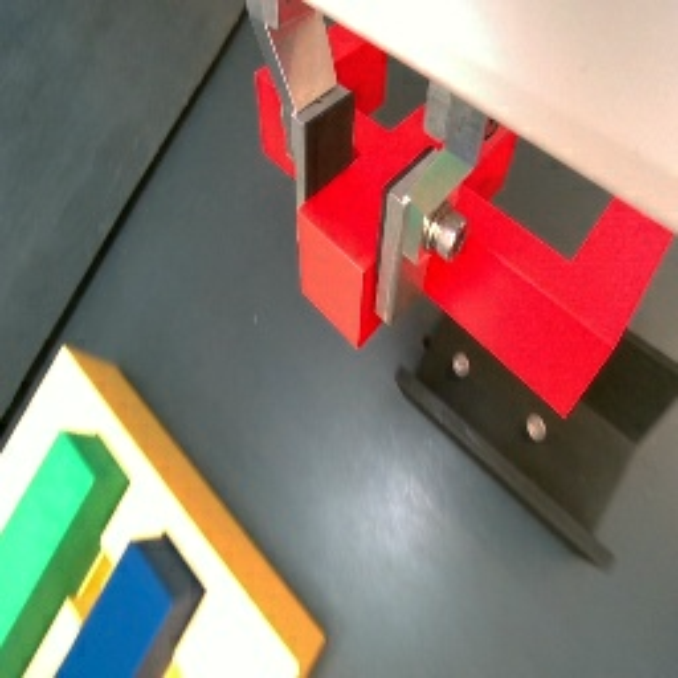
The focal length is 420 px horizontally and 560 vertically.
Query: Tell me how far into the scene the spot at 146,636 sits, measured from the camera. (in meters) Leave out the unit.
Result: 0.207
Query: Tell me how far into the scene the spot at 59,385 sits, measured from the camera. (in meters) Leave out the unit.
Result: 0.288
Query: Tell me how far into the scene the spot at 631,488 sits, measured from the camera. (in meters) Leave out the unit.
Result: 0.233
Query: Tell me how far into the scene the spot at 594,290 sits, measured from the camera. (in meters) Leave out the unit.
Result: 0.133
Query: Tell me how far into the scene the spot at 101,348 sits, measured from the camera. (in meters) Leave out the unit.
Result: 0.355
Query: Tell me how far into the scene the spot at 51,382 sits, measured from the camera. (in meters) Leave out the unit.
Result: 0.290
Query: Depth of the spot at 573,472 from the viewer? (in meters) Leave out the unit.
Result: 0.236
